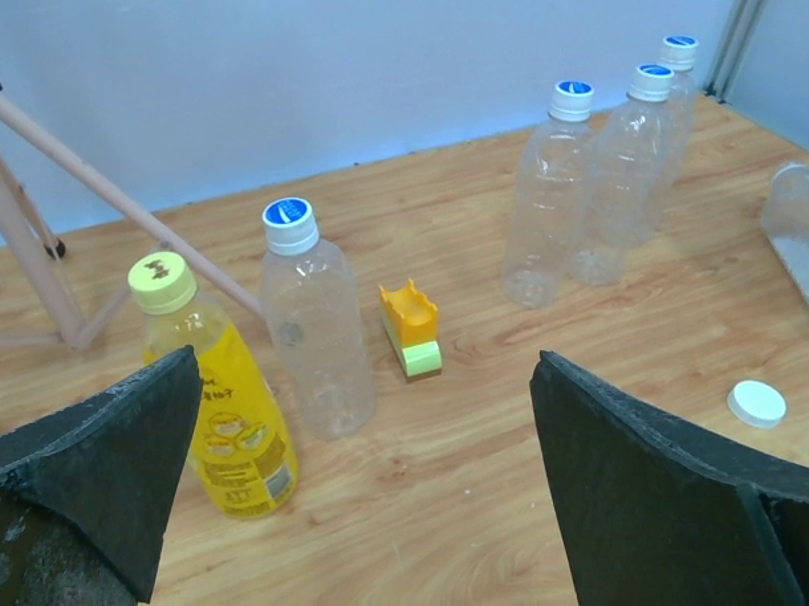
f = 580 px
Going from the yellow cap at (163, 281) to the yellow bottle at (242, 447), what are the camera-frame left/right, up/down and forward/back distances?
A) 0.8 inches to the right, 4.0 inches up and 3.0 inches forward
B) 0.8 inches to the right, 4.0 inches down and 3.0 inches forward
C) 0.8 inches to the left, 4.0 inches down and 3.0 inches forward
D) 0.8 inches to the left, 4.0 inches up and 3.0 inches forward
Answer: B)
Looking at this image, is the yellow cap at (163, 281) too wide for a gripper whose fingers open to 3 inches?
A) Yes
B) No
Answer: B)
